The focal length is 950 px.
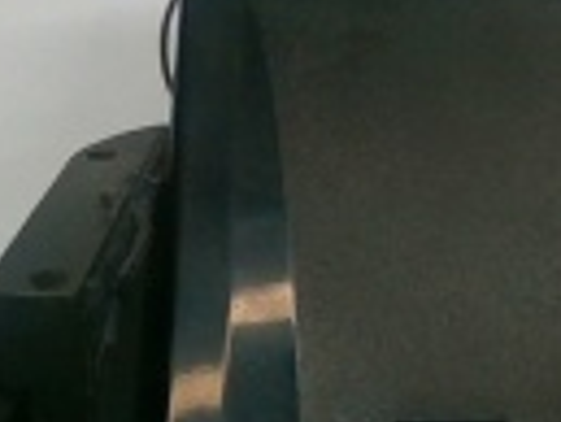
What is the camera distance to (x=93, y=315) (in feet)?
0.220

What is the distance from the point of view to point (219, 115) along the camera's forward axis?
0.273 feet

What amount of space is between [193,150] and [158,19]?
0.227 ft

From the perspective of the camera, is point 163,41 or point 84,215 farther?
point 163,41

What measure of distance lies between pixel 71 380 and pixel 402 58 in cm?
4.0

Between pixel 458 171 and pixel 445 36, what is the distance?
14 millimetres

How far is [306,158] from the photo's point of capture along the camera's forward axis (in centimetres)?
8.1

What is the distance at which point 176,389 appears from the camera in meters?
0.073

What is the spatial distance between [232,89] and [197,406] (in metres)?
0.028

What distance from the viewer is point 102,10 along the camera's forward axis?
0.146 m

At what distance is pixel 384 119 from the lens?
0.269 ft

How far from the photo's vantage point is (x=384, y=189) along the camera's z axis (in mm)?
79

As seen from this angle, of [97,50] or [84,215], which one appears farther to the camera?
[97,50]

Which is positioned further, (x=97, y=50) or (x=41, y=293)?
(x=97, y=50)

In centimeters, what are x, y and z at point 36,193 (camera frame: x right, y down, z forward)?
(-3.3, -0.2, 13.1)

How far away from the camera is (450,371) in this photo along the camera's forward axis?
7.2 centimetres

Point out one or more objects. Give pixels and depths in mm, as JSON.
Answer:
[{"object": "black whiteboard eraser", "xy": [415, 319], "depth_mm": 74}]

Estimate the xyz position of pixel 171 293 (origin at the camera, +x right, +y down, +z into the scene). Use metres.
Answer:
(-0.009, 0.007, 0.078)
